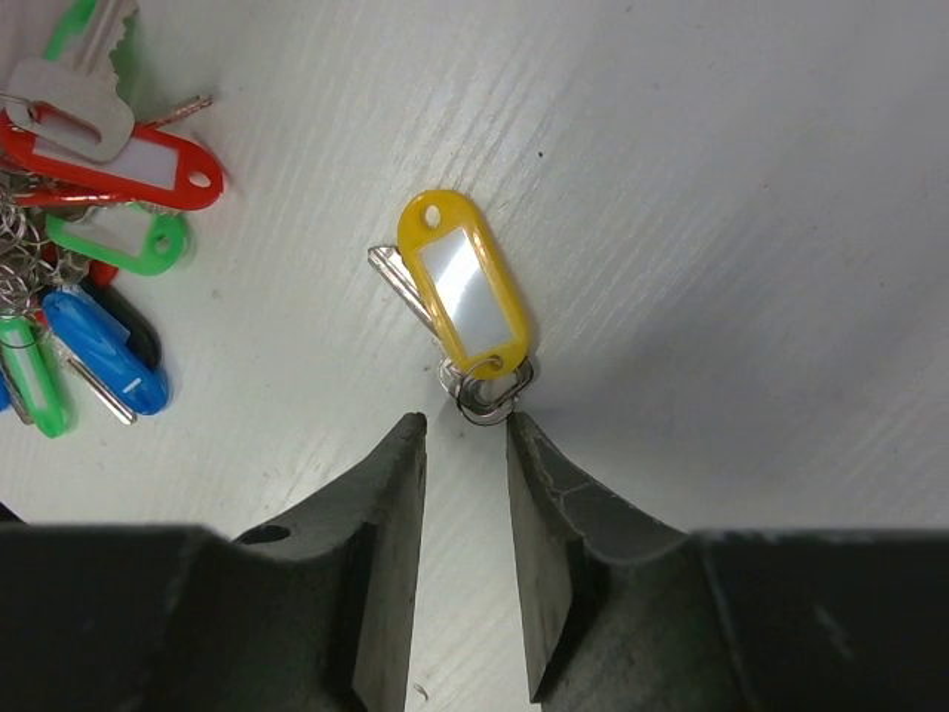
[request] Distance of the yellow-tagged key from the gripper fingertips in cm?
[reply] 4.6 cm
